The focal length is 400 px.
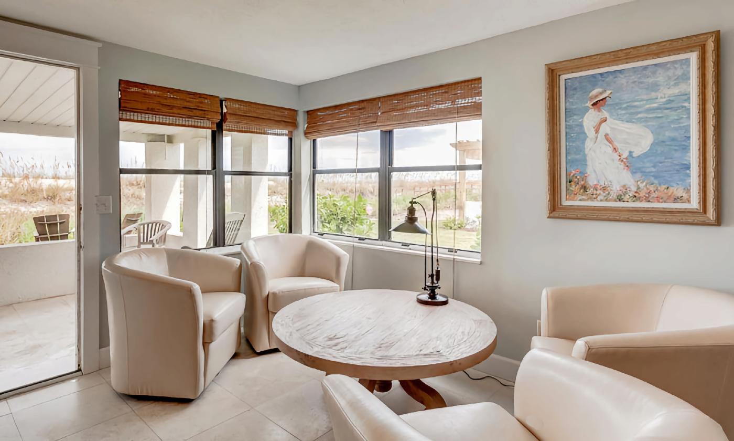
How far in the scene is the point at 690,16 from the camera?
2160 mm

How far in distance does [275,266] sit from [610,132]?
9.34ft

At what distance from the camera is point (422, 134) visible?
3600mm

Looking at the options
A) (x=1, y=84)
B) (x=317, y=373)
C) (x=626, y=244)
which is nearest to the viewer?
(x=626, y=244)

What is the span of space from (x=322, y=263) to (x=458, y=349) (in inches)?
83.0

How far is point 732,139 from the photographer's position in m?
2.06

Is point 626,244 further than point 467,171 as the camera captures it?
No

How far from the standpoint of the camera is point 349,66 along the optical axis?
3.70 metres

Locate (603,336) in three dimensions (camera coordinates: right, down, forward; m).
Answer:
(0.95, 0.47, 1.61)

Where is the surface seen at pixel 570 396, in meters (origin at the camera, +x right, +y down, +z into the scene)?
(0.62, 0.54, 1.22)

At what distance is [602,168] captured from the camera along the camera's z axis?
2.47 metres

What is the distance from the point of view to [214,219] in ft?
12.8

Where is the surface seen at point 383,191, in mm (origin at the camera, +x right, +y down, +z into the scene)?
(161, -279, 3912)

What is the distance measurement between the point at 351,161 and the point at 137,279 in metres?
2.33

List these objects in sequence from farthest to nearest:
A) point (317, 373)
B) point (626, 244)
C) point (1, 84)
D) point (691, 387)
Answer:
point (1, 84), point (317, 373), point (626, 244), point (691, 387)

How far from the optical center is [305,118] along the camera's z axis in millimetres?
4465

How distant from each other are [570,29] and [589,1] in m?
0.24

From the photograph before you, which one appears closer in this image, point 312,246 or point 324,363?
point 324,363

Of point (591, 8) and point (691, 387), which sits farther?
point (591, 8)

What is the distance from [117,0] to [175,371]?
7.41ft

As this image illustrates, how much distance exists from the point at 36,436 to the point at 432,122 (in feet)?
10.8

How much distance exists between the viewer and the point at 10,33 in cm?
258

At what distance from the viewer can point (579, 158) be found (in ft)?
8.38
